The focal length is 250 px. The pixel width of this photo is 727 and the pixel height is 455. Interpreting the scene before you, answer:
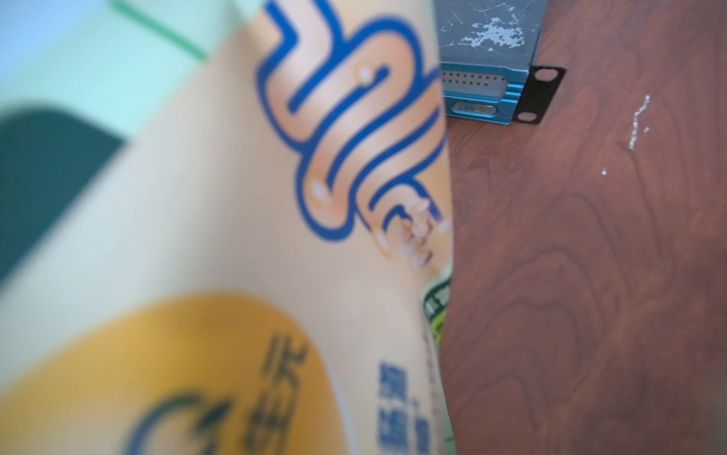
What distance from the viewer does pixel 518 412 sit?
0.126 metres

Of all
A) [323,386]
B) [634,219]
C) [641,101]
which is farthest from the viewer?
[641,101]

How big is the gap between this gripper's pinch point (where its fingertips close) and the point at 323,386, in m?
0.051

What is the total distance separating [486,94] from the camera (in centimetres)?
19.5

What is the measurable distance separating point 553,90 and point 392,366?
8.33 inches

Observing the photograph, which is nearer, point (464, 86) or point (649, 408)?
point (649, 408)

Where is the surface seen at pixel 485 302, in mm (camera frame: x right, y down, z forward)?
(80, 44, 152)

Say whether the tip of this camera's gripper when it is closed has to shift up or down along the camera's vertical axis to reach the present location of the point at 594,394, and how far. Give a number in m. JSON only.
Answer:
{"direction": "down", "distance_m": 0.026}

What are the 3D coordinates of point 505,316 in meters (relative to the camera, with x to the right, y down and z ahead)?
(0.088, 0.050, 0.146)

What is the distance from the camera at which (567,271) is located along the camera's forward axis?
15.0 centimetres

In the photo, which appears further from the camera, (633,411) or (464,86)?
(464,86)

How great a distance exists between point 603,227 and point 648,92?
0.403ft

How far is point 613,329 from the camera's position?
13.3cm

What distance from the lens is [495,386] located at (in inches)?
5.23

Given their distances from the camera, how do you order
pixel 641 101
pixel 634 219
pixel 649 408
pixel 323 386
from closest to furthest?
1. pixel 323 386
2. pixel 649 408
3. pixel 634 219
4. pixel 641 101

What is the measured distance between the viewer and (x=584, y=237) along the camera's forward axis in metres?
0.156

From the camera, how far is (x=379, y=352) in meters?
0.061

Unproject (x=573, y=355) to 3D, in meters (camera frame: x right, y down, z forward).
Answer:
(0.115, 0.063, 0.131)

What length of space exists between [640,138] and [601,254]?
0.307ft

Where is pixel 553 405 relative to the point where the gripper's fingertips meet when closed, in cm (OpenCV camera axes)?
(9.8, 3.2, 2.9)

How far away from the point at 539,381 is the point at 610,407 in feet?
0.093

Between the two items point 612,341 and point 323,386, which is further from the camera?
point 612,341

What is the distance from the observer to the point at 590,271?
0.482 feet

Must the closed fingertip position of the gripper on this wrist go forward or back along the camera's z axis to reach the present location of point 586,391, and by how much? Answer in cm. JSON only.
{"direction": "forward", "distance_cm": 2.9}

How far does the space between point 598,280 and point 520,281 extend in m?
0.039

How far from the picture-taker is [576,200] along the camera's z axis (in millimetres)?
167
